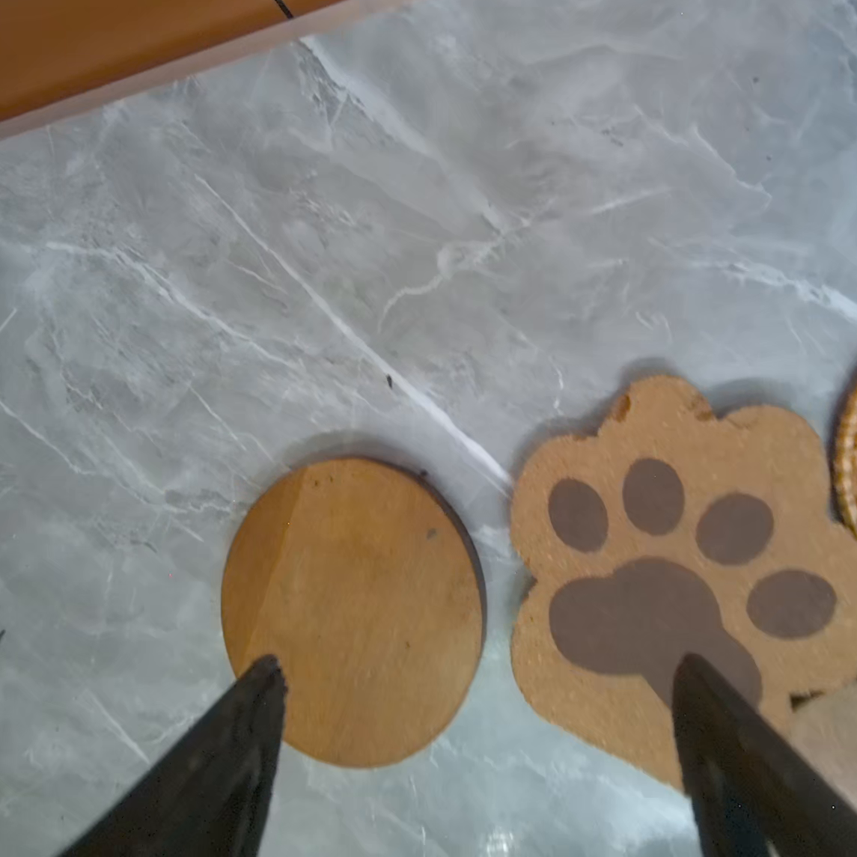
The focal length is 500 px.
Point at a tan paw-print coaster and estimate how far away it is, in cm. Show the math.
Location: (679, 540)
Edge pixels: (513, 664), (829, 490)
Apparent size = √((829 − 513)² + (664 − 490)²) = 361 px
True size ≈ 11.9 cm
Distance from the camera = focal length × true size / apparent size = 500 × 11.9 / 361 = 16.5 cm
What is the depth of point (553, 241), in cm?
19.2
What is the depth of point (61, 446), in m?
0.239
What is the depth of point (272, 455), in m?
0.216
